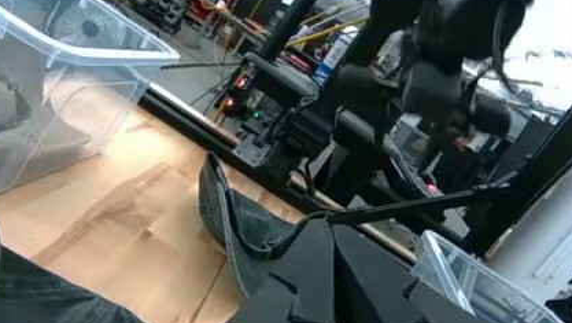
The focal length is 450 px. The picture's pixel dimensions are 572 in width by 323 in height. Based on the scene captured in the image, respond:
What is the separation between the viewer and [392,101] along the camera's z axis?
488 mm

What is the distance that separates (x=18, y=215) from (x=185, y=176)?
24.7 centimetres

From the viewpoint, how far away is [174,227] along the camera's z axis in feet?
1.58

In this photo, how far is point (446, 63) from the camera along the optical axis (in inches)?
16.60

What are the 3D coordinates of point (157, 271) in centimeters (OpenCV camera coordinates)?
(-11.7, 10.0, 40.4)

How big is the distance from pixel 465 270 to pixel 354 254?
1.659ft

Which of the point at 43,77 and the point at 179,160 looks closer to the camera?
the point at 43,77

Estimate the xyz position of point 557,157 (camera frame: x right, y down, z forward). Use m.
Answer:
(0.425, -0.006, 0.682)

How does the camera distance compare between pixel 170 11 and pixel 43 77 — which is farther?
pixel 170 11

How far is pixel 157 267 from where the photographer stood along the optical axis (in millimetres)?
410

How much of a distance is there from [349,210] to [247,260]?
323 mm

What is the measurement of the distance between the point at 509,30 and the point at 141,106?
1.784 feet

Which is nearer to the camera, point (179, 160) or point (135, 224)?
point (135, 224)

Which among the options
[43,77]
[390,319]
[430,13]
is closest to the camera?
[390,319]

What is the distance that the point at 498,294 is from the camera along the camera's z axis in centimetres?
54.4

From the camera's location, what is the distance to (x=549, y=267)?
2.39 m

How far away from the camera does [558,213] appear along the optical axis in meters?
2.52

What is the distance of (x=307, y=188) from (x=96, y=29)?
38.5cm

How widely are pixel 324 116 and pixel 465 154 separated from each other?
195.0 cm

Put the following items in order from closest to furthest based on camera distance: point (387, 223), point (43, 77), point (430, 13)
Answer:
point (43, 77) < point (430, 13) < point (387, 223)

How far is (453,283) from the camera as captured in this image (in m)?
0.39

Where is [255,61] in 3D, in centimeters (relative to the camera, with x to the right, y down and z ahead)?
(-6.3, -21.2, 94.7)

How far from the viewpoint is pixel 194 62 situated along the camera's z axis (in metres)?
3.49
